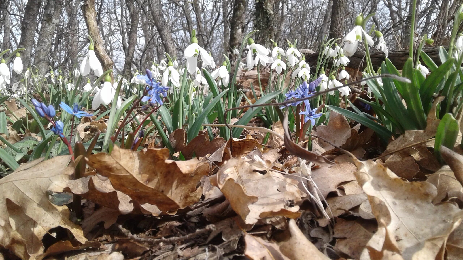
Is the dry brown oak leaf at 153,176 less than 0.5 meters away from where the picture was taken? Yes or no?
yes
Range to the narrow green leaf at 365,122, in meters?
around 0.387 meters
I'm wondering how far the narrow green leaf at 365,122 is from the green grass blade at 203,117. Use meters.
around 0.188 meters
